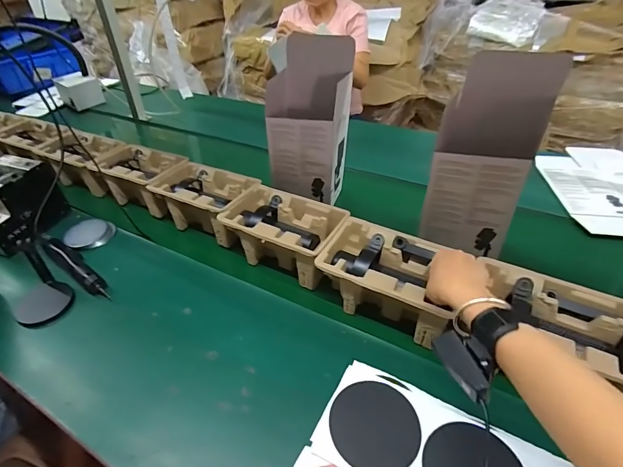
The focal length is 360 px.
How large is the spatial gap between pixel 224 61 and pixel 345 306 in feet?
7.012

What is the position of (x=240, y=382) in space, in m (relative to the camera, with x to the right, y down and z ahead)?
(-0.111, 0.230, 0.548)

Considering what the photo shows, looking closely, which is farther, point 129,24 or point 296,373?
point 129,24

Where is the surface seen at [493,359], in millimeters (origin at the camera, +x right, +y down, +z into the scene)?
(177, 124, 368)

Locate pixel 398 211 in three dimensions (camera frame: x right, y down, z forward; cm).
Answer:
(27.6, -6.9, 118.3)

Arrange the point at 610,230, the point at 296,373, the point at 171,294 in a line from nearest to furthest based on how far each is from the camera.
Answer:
the point at 296,373
the point at 171,294
the point at 610,230

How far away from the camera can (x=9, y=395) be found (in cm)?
74.7

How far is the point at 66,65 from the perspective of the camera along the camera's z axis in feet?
5.063

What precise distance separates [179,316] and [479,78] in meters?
0.673

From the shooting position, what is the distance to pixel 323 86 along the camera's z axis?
0.824 meters

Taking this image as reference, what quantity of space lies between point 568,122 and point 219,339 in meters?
1.965

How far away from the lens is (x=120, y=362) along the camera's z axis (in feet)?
1.858

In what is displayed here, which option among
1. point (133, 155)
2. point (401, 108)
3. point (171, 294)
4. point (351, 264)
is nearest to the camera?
point (351, 264)

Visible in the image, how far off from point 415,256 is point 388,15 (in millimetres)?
1650

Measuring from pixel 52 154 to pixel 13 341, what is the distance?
21.66 inches

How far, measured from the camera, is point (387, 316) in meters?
0.643

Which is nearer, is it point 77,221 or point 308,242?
point 308,242

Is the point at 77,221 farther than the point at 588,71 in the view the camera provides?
No

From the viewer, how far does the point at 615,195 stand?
90.3 centimetres

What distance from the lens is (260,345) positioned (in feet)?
1.921

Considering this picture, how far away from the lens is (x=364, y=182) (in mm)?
1151

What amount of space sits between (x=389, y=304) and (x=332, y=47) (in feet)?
1.764

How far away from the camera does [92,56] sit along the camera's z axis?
2.307 metres
